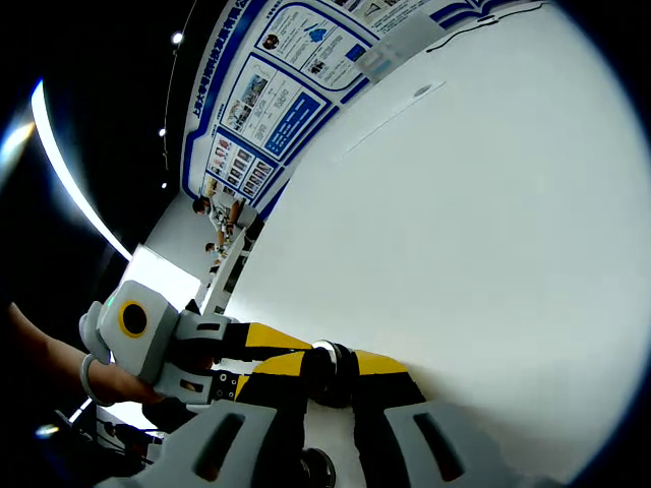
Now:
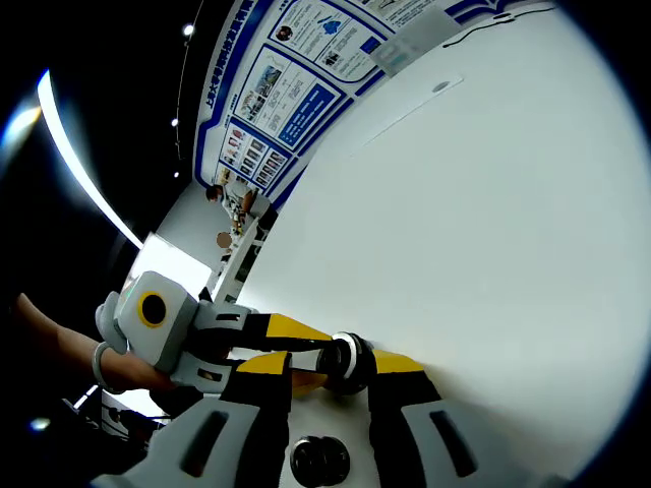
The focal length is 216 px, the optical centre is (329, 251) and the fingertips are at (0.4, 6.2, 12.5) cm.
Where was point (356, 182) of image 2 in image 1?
[338, 190]
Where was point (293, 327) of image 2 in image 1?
[272, 336]
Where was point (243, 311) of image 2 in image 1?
[223, 321]
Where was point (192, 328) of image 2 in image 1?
[174, 339]
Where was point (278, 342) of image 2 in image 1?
[257, 351]
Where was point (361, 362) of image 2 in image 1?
[340, 369]
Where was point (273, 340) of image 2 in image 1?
[252, 349]
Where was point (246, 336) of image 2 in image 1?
[226, 345]
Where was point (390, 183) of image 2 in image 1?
[371, 189]
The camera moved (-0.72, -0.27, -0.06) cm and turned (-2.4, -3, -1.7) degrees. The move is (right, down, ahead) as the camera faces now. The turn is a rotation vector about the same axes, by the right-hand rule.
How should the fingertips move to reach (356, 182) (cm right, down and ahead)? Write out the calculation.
Same point in image 1: (338, 190)
Lens distortion: small
With the camera's turn undone = (338, 190) rotated by (2.4, 3, 1.7) degrees = (352, 180)
Shift in x = 352 - 356 = -4 px, too small to triangulate
Depth ≈ 32.4 cm
Right of the camera ≈ 4.2 cm
Down from the camera ≈ -10.8 cm
Offset = (right, down, depth) - fingertips = (4.2, -10.8, 32.4) - (0.4, 6.2, 12.5) = (3.8, -17.0, 19.9) cm
Between the fingers? no
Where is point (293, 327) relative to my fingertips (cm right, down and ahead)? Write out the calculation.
Same point in image 1: (272, 336)
Lens distortion: small
With the camera's turn undone = (272, 336) rotated by (2.4, 3, 1.7) degrees = (282, 323)
Shift in x = 282 - 293 = -11 px
Pixels from centre = 282 - 329 = -47 px
Depth = (focal length * move right - pixels from centre * move ahead) / shift = (216 * (-0.72) - (-47) * (-0.06)) / (-11) = (-155.52 - 2.82) / (-11) = -158.34 / (-11) = 14.4 cm
Right of the camera ≈ -2.6 cm
Down from the camera ≈ 5.4 cm
Offset = (right, down, depth) - fingertips = (-2.6, 5.4, 14.4) - (0.4, 6.2, 12.5) = (-3.0, -0.8, 1.9) cm
Between the fingers? no
